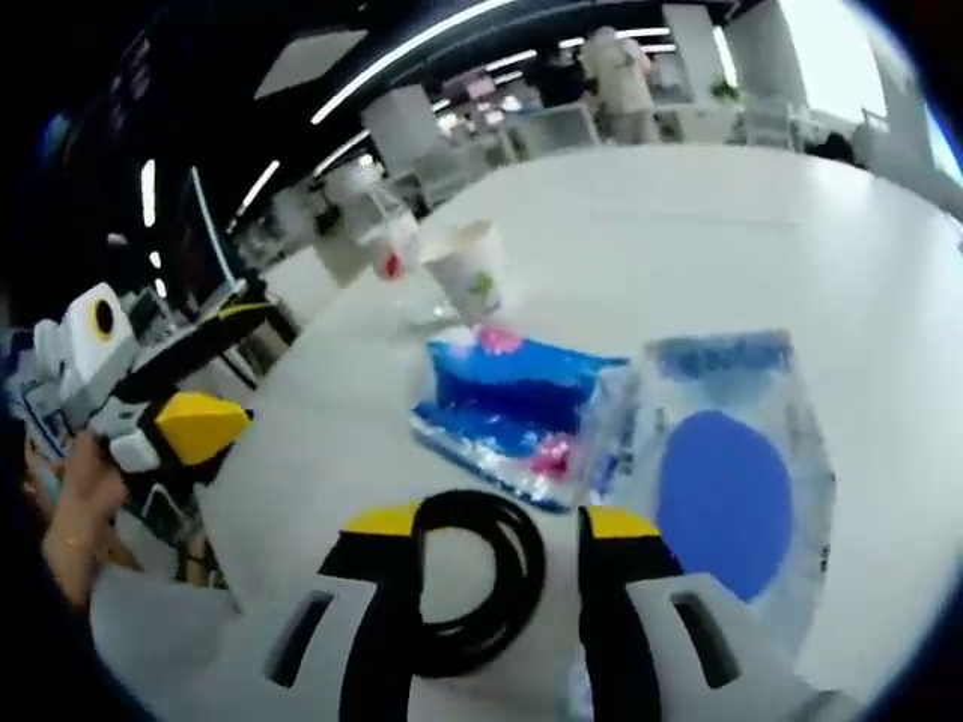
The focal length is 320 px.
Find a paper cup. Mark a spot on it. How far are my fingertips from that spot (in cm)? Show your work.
Where the fingertips would meet: at (523, 498), depth ~ 12.8 cm
Paper cup: at (467, 259), depth ~ 24.1 cm
Ahead = object depth - fingertip depth = 24.1 - 12.8 = 11.3 cm
Right of the fingertips ~ -3.5 cm
Down from the fingertips ~ -14.1 cm
Distance = sqrt(ahead**2 + right**2 + down**2) = sqrt(11.3**2 + (-3.5)**2 + (-14.1)**2) = 18.4 cm
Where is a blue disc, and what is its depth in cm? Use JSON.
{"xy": [724, 518], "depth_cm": 10.6}
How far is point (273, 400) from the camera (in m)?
0.37
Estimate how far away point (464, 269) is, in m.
0.25
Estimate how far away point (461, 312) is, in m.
0.28
